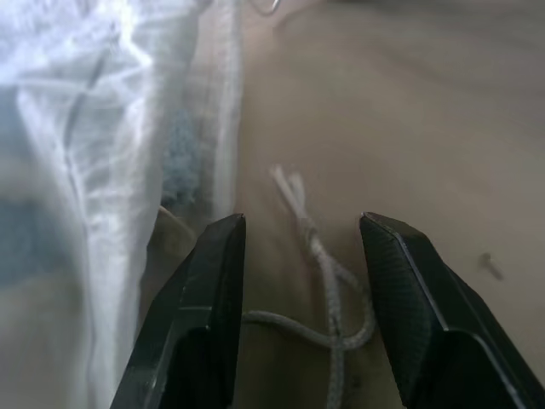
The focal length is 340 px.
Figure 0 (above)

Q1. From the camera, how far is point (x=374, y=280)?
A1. 0.089 meters.

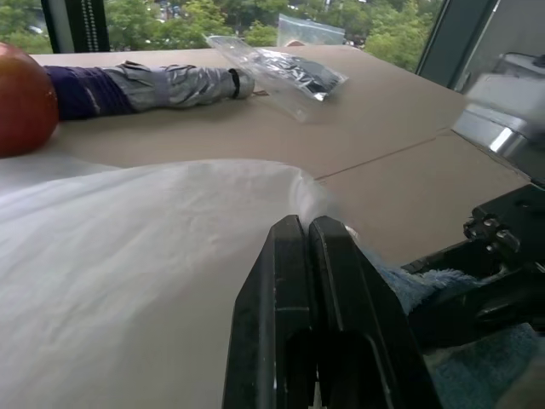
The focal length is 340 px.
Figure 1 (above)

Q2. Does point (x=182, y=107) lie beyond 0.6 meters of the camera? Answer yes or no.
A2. No.

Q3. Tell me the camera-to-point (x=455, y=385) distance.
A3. 0.124 meters.

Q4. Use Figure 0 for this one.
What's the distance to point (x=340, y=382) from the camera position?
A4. 0.084 meters.

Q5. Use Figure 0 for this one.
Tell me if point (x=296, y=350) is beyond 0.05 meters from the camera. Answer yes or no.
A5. Yes.

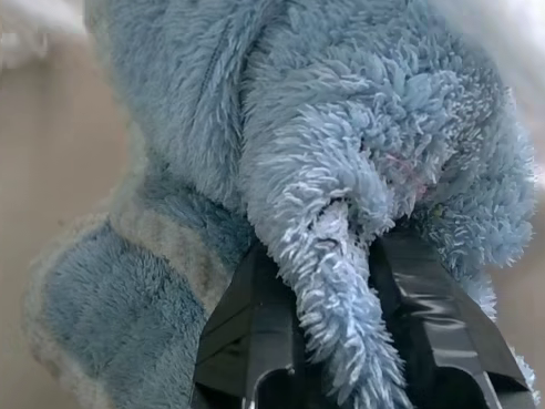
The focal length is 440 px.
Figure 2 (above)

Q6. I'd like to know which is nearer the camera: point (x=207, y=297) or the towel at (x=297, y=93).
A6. The towel at (x=297, y=93).

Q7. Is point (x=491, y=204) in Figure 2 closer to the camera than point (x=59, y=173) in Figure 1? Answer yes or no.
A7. Yes.

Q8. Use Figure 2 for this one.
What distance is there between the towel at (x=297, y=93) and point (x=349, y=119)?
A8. 0.010 meters.

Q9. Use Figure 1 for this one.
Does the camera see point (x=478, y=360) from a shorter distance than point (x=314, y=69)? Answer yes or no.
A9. Yes.

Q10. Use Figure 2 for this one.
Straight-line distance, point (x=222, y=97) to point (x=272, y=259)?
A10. 0.030 meters.

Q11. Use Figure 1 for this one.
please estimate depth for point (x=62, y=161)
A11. 0.262 meters.

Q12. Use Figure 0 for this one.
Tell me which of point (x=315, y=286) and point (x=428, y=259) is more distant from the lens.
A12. Point (x=315, y=286).

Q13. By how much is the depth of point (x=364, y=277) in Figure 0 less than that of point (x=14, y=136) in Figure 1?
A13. 0.141 meters.

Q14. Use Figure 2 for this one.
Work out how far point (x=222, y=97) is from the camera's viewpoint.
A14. 0.078 meters.

